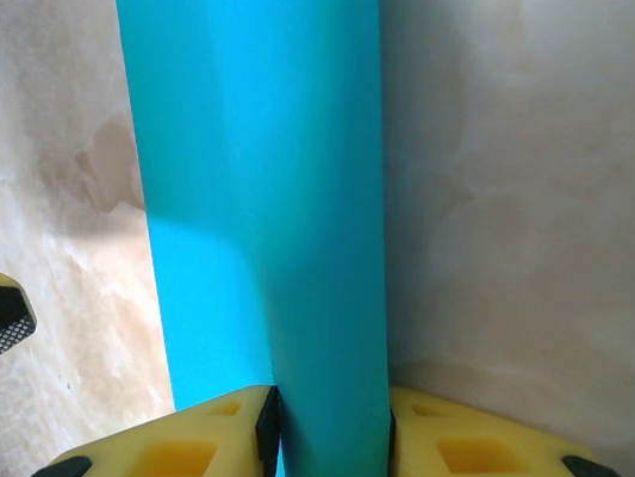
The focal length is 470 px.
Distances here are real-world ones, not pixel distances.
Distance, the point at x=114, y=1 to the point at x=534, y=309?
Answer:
5 inches
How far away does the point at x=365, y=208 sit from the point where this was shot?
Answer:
3 inches
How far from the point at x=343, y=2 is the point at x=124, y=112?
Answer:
3 inches
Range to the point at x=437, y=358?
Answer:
3 inches
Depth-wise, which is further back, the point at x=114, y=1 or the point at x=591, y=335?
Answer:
the point at x=114, y=1
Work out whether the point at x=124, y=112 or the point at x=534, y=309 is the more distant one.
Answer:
the point at x=124, y=112
